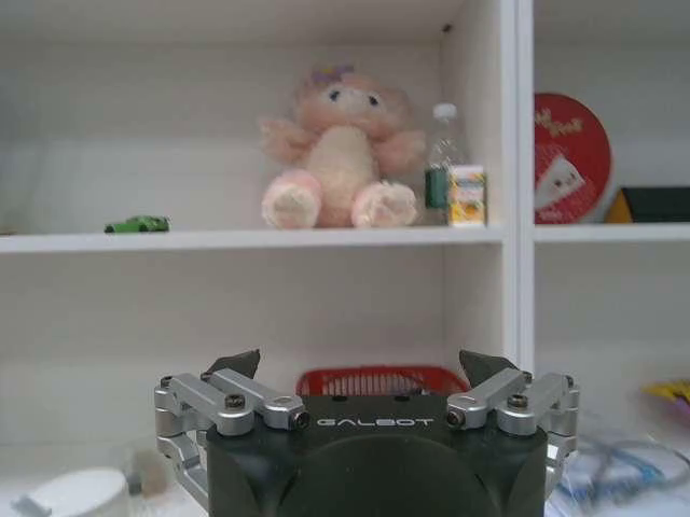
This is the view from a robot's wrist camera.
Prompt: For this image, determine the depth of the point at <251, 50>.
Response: The point at <251, 50> is at a depth of 70.2 centimetres.

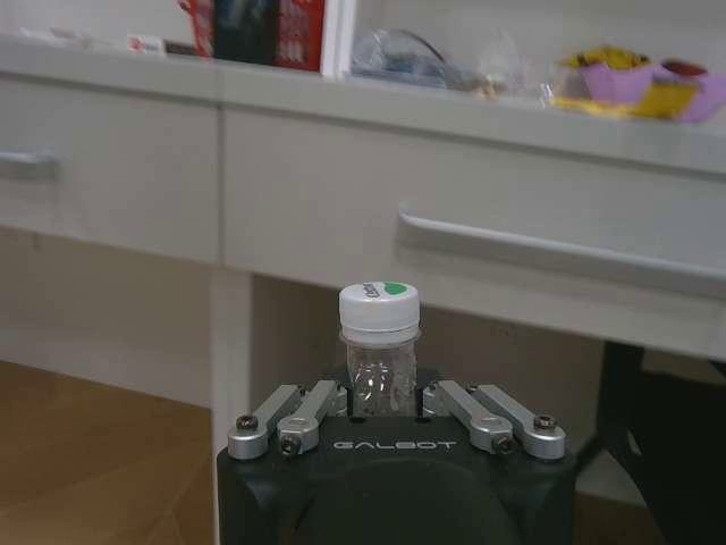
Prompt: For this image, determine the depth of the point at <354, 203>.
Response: The point at <354, 203> is at a depth of 33.7 centimetres.

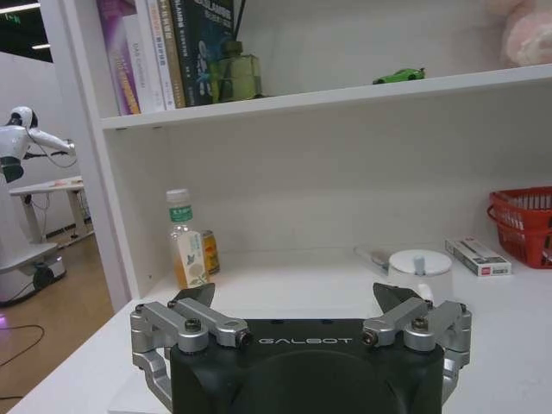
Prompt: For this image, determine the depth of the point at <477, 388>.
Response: The point at <477, 388> is at a depth of 37.0 centimetres.

